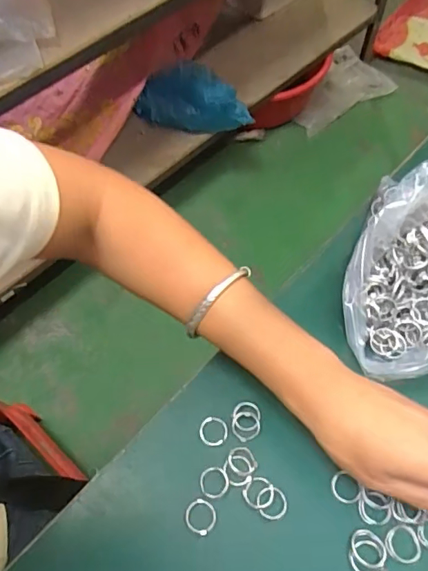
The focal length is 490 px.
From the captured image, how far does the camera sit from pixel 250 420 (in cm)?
36.0

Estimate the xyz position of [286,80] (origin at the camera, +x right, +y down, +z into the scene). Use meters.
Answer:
(0.188, -0.537, 1.300)

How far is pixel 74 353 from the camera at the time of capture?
4.037 feet

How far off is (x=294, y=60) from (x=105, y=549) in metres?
1.31

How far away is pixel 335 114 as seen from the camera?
1.49 metres

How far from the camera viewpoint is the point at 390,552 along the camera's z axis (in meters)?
0.32

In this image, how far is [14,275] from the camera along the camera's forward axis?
956mm

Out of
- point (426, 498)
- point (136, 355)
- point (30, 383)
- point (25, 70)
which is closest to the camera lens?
point (426, 498)

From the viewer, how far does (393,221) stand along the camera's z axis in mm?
368

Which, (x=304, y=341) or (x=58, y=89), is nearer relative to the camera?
(x=304, y=341)

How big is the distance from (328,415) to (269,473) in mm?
75

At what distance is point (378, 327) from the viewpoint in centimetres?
37.7

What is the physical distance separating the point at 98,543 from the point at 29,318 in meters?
0.98

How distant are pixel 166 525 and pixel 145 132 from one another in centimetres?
102.3

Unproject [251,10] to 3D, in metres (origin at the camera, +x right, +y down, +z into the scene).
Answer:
(0.097, -0.735, 1.322)

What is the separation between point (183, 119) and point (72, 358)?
657 millimetres

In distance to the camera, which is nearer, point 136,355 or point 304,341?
point 304,341

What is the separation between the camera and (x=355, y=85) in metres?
1.52

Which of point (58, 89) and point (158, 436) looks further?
point (58, 89)

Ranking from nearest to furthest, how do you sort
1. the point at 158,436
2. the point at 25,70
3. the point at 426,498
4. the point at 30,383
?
the point at 426,498
the point at 158,436
the point at 25,70
the point at 30,383

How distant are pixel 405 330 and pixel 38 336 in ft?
3.43

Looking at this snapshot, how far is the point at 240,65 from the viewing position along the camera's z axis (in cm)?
132.2

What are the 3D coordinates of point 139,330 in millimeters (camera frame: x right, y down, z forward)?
(-191, 116, 1218)
